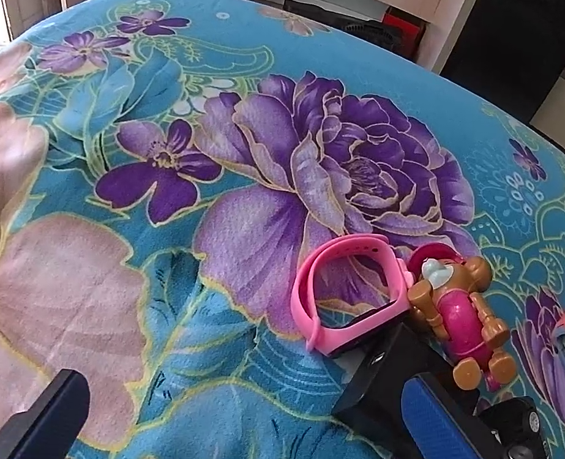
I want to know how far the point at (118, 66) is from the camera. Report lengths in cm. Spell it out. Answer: Twenty-five centimetres.
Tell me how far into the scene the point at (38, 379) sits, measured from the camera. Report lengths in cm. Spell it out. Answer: Twelve centimetres.
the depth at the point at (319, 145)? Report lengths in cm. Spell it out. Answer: Twenty-four centimetres.
